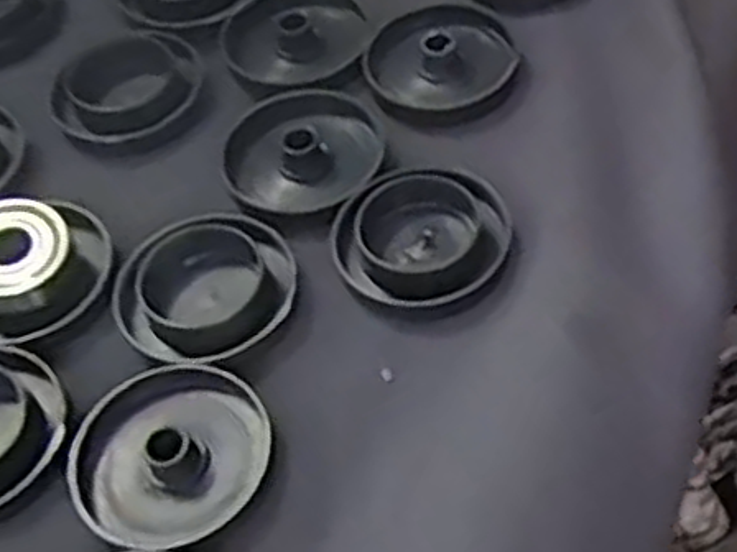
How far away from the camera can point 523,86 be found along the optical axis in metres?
0.227

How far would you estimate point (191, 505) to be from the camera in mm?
180

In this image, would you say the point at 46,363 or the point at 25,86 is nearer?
the point at 46,363

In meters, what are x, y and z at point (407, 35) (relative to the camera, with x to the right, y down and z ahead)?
(0.009, -0.054, 0.240)

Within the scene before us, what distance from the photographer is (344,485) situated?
7.08 inches

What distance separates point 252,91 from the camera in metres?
0.234

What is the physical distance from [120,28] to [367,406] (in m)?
0.118

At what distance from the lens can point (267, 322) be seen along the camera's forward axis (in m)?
0.195

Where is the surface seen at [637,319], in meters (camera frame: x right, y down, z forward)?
(0.047, 0.008, 0.187)

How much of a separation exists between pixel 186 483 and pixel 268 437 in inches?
0.61

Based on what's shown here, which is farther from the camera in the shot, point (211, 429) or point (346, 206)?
point (346, 206)

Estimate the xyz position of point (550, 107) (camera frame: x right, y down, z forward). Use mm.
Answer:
(38, -35, 224)

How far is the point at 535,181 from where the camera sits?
0.704 feet

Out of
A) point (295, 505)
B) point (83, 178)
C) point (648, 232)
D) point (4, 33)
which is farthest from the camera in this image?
point (4, 33)

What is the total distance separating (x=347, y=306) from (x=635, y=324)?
52 mm

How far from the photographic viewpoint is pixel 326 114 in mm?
227

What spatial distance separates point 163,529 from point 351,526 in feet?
0.101

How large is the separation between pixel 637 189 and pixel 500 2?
0.060 meters

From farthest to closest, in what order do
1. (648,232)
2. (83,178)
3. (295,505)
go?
(83,178)
(648,232)
(295,505)

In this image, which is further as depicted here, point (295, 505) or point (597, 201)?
point (597, 201)

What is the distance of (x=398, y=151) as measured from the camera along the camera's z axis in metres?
0.221

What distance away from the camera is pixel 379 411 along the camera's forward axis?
0.616ft

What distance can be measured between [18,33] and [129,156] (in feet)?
0.181
